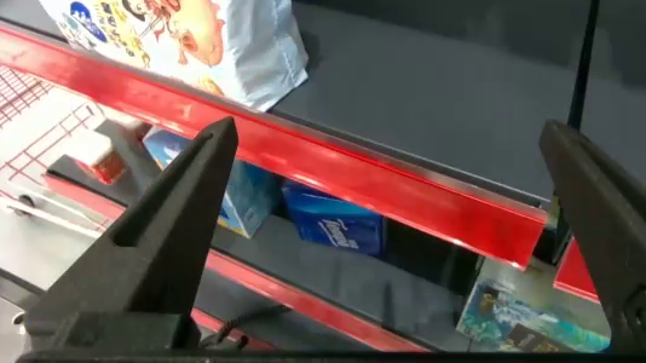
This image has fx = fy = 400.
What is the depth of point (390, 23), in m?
0.357
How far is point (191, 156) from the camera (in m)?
0.102
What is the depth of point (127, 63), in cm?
30.4
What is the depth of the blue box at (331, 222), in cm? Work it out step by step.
Actual size ≈ 15.9 cm
Edge pixels: (287, 206), (384, 242)
Apparent size = sqrt((384 - 287)^2 + (242 - 206)^2) = 103 px
Depth = focal length * actual size / apparent size = 400 * 15.9 / 103 = 61.7 cm
